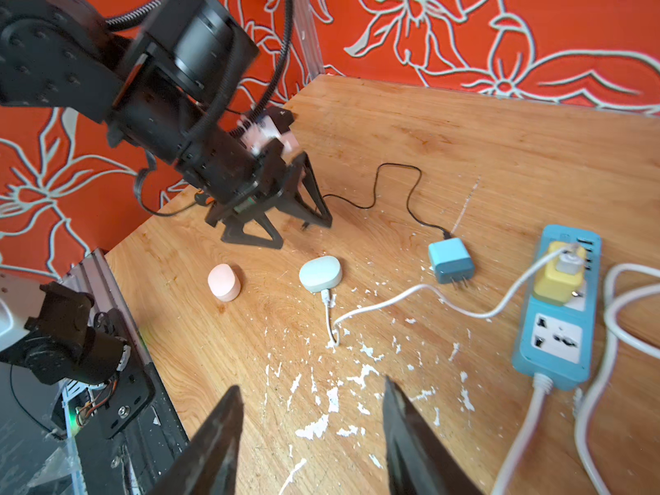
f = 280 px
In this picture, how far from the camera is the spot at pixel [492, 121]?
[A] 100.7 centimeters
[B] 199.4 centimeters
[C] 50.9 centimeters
[C] 50.9 centimeters
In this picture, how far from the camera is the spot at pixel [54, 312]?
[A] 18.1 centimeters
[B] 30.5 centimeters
[B] 30.5 centimeters
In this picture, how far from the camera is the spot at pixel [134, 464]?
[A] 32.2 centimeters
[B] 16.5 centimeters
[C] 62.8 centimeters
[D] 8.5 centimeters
[A] 32.2 centimeters
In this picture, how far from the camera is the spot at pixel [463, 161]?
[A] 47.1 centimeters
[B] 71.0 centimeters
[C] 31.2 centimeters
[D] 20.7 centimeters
[A] 47.1 centimeters
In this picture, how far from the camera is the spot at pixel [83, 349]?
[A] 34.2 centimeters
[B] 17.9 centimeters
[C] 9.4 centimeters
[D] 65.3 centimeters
[A] 34.2 centimeters
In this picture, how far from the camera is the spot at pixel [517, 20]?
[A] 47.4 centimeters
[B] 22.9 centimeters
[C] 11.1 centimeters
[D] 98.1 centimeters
[A] 47.4 centimeters
